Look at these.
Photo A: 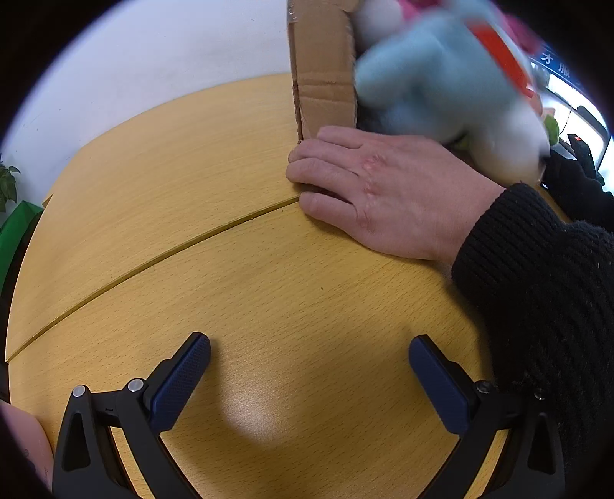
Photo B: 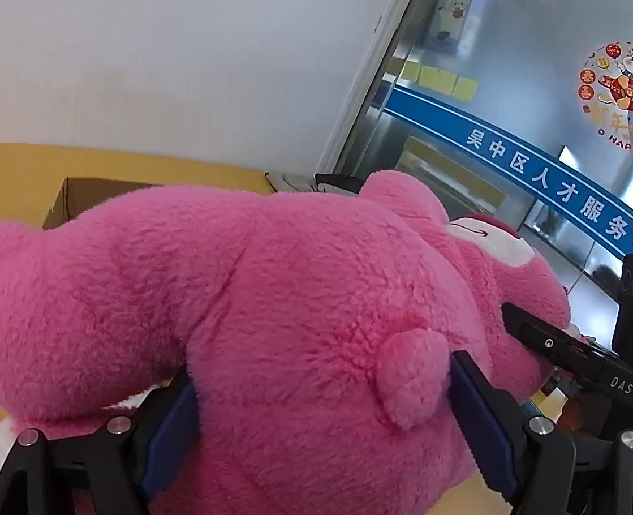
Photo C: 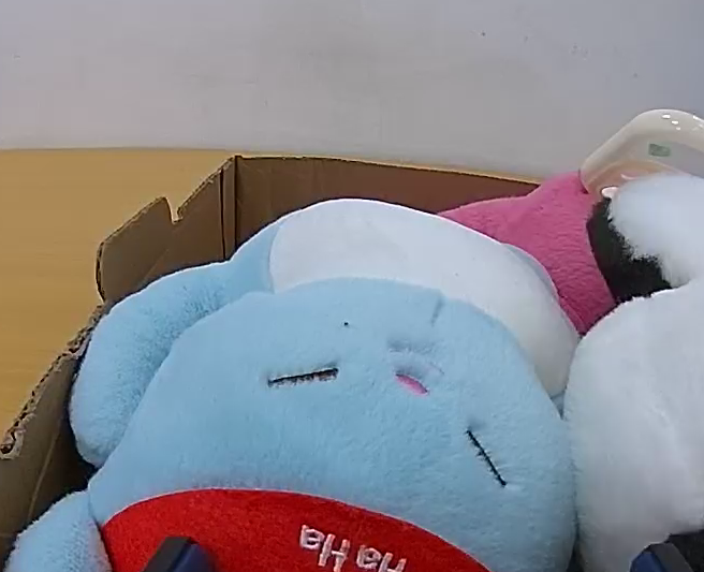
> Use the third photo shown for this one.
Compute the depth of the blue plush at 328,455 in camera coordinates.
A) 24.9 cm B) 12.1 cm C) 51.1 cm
B)
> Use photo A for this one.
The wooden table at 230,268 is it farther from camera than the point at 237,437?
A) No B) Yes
B)
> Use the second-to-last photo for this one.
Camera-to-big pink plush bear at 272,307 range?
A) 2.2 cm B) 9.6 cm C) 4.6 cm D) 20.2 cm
B)
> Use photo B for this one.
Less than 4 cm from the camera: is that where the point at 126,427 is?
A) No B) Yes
A)
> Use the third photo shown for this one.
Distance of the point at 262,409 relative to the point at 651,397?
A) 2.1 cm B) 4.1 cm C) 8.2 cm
C)
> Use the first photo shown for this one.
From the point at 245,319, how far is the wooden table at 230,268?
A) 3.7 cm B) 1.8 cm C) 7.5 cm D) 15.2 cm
A)
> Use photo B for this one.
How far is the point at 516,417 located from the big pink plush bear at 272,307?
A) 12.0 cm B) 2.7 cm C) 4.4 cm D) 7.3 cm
D)
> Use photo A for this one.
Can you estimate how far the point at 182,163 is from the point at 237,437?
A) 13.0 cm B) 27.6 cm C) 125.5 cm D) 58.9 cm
B)
